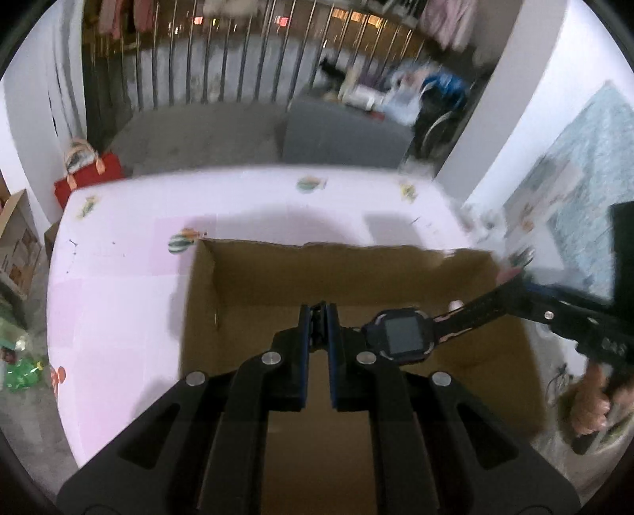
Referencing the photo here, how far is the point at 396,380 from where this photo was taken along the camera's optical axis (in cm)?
6.3

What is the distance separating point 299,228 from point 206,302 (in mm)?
181

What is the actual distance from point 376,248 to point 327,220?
0.17 meters

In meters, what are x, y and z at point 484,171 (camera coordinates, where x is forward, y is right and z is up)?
(0.988, 0.850, 0.413)

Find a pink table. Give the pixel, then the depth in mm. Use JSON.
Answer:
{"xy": [119, 277], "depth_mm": 224}

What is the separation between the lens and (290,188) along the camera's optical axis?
1.218ft

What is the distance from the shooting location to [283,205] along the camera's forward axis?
349mm

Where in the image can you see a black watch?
(400, 335)

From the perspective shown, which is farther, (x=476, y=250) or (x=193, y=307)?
(x=476, y=250)

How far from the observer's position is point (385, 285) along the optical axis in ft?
0.79

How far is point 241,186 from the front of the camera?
0.36 metres

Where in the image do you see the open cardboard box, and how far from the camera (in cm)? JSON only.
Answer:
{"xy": [254, 277], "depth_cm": 20.1}

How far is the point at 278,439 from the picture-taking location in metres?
0.17

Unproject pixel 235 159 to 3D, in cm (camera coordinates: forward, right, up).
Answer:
(121.5, -45.0, 51.2)

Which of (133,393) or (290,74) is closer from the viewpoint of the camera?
(133,393)

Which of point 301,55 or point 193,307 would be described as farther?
point 301,55

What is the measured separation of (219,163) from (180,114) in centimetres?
82.3

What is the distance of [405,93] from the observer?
92.1 cm

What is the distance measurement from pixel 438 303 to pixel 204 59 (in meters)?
2.13

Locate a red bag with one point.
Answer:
(89,178)

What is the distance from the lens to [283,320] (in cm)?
24.4
